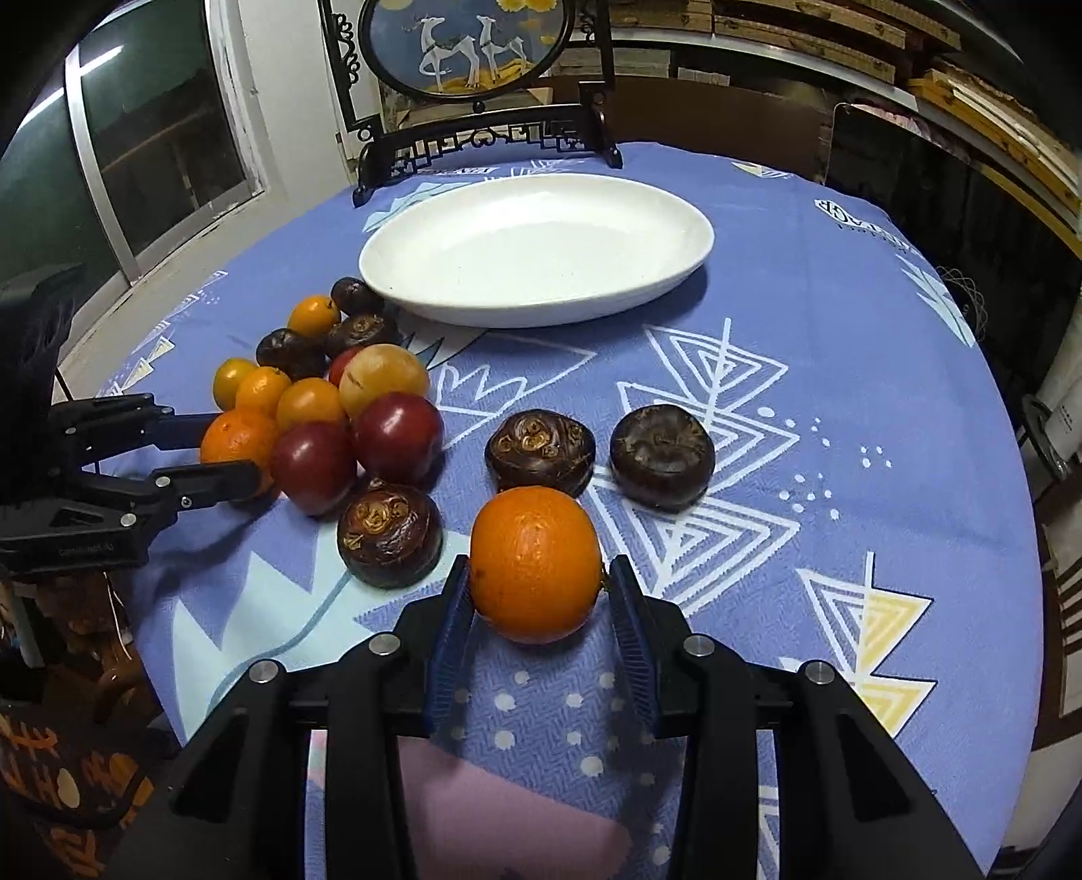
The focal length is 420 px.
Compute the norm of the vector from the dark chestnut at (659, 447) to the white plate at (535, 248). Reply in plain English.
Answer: About 21.4 cm.
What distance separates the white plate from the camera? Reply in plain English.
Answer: Its depth is about 28.8 cm.
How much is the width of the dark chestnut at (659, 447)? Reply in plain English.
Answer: Maybe 4.0 cm.
